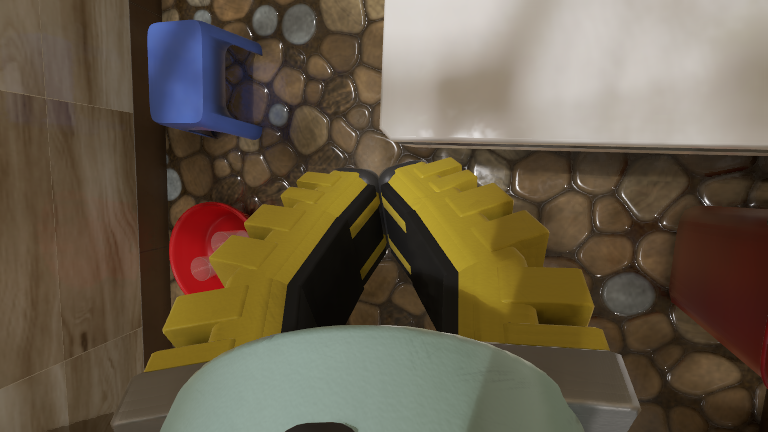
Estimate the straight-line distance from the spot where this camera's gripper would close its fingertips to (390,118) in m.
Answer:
0.31

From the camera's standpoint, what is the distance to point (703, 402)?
76.1 cm

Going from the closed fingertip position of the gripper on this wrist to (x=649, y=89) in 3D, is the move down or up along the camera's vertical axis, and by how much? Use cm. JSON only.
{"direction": "up", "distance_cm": 11.8}

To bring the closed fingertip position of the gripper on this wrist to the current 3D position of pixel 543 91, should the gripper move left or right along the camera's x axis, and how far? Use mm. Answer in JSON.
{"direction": "right", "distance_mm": 157}

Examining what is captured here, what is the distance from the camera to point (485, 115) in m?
0.38

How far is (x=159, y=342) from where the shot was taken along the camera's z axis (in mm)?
1108

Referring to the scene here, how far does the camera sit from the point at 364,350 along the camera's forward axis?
0.04 meters

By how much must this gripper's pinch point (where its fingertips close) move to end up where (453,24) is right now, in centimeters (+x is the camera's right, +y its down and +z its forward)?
(7.2, -19.9, 25.8)

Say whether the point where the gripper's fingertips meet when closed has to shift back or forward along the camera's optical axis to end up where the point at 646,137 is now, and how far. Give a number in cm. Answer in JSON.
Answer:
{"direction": "forward", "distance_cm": 22.2}

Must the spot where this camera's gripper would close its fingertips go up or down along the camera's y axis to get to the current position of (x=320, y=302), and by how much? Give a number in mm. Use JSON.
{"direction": "down", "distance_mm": 20}

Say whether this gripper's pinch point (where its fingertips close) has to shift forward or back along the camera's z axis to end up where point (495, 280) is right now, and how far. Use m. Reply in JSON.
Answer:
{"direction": "back", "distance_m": 0.047}

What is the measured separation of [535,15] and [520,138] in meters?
0.12

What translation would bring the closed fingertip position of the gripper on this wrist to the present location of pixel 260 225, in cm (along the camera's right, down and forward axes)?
(-3.2, 0.1, -2.3)

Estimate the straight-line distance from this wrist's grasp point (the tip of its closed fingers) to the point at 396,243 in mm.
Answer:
9

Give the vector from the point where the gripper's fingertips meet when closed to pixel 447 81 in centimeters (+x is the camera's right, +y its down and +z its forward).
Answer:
(6.7, -14.3, 26.6)

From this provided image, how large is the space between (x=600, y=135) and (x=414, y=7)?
229mm

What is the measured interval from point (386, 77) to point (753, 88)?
0.33 m

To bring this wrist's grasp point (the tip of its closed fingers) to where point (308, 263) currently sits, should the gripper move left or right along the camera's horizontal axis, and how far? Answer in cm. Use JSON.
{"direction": "left", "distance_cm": 1.8}

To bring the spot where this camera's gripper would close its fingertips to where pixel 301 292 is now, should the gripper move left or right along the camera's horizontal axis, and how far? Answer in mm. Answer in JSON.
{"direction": "left", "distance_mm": 18}

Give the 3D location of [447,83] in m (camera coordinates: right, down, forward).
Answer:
(0.067, -0.140, 0.385)
